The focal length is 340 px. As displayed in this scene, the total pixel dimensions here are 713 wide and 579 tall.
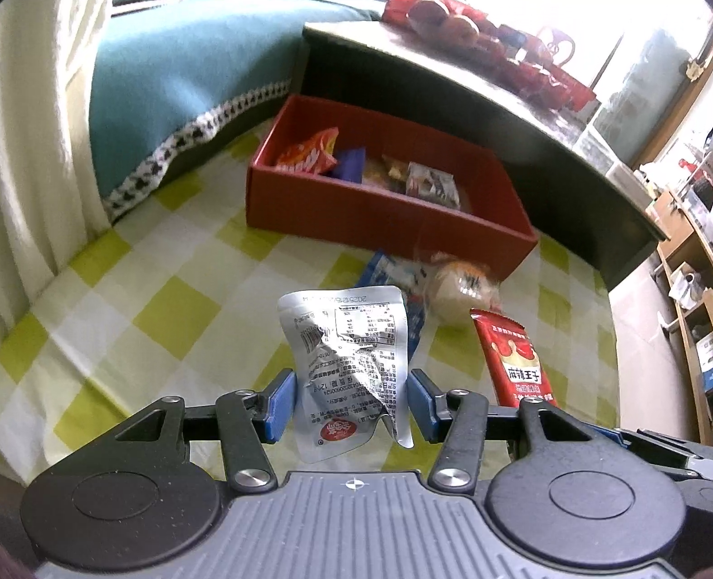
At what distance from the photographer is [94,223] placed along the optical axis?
0.753ft

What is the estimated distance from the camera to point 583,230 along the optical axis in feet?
1.388

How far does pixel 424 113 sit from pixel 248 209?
0.283 m

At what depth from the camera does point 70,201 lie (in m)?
0.192

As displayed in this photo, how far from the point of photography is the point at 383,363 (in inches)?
5.81

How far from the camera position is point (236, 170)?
1.144 ft

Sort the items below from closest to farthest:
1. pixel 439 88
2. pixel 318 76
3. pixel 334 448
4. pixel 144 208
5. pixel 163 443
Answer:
1. pixel 163 443
2. pixel 334 448
3. pixel 144 208
4. pixel 439 88
5. pixel 318 76

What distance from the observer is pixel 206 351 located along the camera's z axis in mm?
229

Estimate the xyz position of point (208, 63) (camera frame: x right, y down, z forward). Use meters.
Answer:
(-0.144, -0.224, 0.256)

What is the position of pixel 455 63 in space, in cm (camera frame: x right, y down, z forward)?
(16.9, -38.7, 46.5)

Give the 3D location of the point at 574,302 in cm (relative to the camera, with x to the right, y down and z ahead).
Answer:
(28.4, 1.6, 37.6)

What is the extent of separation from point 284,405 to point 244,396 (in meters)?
0.019

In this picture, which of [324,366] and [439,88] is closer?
[324,366]

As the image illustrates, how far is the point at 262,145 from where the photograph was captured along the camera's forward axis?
0.900 feet

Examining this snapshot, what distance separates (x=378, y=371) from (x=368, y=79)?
41.7cm

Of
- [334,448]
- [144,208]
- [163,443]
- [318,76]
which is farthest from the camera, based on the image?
[318,76]

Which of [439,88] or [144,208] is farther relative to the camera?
[439,88]

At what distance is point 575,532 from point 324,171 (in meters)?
0.308

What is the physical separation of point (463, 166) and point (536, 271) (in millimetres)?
174

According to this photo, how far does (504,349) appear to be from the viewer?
20.2 centimetres

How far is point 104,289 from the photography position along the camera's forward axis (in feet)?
0.739

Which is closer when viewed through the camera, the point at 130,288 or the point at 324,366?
the point at 324,366

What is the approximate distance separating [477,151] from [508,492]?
0.449m
